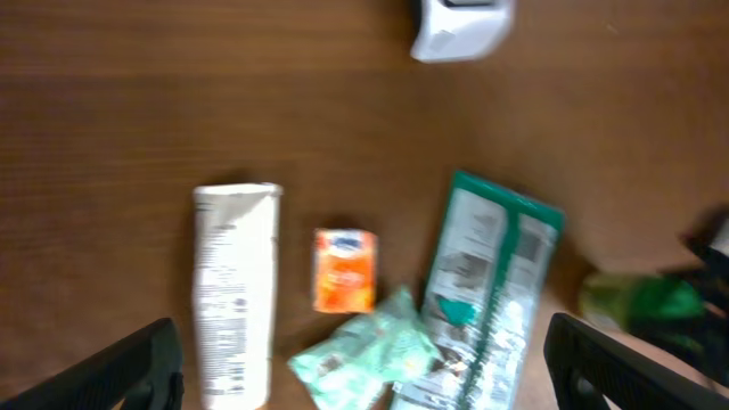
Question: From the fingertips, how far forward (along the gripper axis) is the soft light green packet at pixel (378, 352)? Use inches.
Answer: Roughly 6.8 inches

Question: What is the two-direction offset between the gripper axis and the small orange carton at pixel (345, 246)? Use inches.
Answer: Left by 0.7 inches, down by 4.4 inches

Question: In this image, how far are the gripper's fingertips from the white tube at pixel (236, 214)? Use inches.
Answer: Roughly 9.8 inches

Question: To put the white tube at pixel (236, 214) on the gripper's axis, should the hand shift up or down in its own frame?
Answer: Down

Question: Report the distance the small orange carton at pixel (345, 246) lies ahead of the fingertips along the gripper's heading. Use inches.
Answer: Roughly 8.7 inches

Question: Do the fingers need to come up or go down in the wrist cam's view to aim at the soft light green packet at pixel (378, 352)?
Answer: Down

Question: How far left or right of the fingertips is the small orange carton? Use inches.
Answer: Left by 0.7 inches

